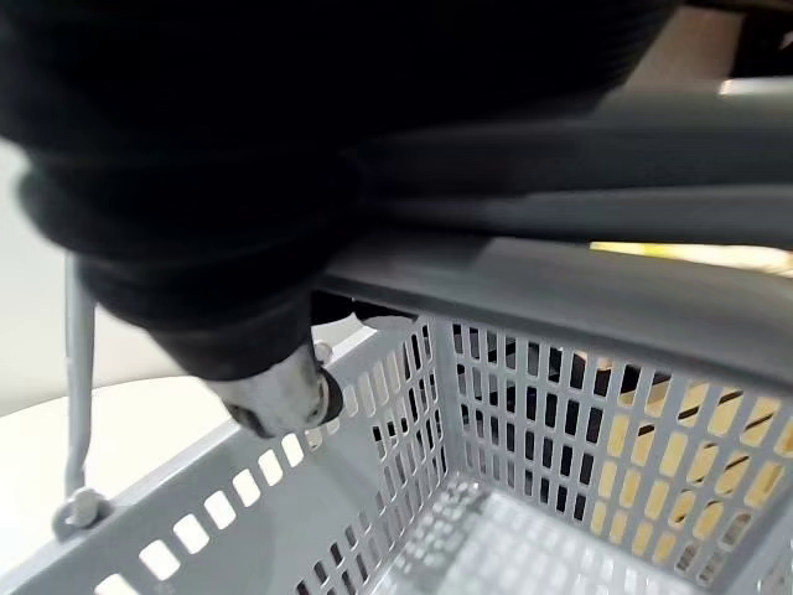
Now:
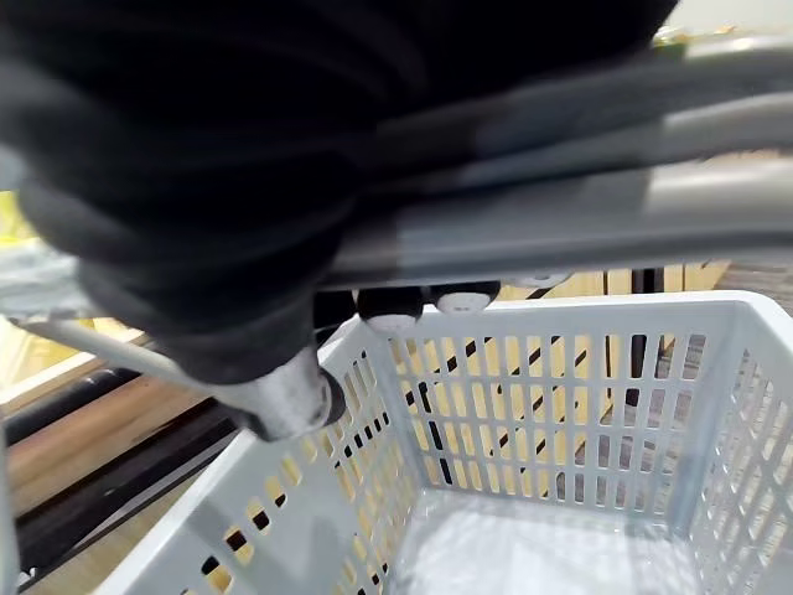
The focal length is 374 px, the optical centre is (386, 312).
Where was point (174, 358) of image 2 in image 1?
on the gripper
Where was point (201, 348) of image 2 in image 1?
on the gripper
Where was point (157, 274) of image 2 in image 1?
on the gripper
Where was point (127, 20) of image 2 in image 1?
on the gripper
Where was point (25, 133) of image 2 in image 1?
on the gripper
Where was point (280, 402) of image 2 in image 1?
on the gripper
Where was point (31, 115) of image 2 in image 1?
on the gripper
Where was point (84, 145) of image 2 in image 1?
on the gripper
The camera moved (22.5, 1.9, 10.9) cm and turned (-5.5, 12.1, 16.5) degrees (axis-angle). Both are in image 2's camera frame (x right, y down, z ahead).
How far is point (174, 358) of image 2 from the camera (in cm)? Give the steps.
In image 1: it moves with the camera, so can't triangulate
Estimated depth: about 7.1 cm
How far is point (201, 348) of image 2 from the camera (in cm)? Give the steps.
In image 1: it moves with the camera, so can't triangulate
Estimated depth: about 6.6 cm
